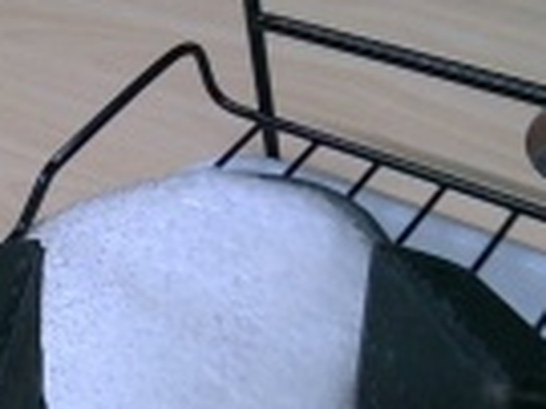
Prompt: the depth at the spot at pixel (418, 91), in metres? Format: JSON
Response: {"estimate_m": 0.288}

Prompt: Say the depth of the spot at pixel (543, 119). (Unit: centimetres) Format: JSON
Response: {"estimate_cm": 27.4}

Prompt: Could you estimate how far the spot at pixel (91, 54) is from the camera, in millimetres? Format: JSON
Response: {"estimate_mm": 329}

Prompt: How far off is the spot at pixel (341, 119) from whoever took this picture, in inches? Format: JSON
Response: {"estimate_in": 11.2}

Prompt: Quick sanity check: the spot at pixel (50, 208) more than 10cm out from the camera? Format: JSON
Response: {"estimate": true}

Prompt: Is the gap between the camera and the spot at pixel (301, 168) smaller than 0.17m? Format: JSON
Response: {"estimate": false}

